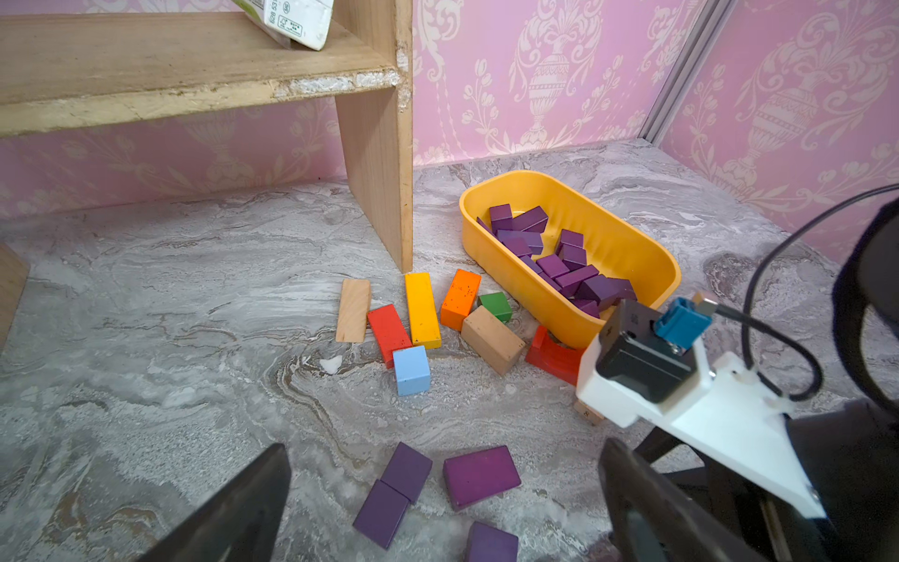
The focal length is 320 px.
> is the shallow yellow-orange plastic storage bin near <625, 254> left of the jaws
No.
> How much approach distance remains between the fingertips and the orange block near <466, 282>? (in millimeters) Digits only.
252
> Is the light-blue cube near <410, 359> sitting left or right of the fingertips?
left
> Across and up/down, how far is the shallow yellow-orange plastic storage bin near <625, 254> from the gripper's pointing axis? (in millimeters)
226 right, 69 down
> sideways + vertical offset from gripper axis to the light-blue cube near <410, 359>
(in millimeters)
33 left, 106 down
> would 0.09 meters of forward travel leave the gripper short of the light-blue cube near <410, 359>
Yes.
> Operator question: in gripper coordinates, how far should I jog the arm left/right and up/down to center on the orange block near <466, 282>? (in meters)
0.023 right, 0.078 down
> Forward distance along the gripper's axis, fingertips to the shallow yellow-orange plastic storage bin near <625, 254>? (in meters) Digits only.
0.304
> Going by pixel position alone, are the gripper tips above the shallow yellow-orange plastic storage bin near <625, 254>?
No.
